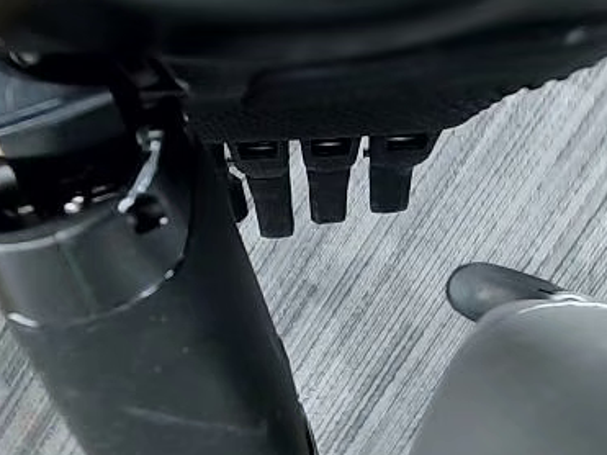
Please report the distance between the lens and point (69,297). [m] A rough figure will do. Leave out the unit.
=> 0.06
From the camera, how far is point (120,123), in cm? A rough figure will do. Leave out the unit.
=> 6
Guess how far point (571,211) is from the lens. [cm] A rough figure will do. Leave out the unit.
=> 57
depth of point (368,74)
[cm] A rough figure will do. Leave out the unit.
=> 6
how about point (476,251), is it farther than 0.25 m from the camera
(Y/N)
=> Y
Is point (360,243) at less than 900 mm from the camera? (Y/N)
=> Y
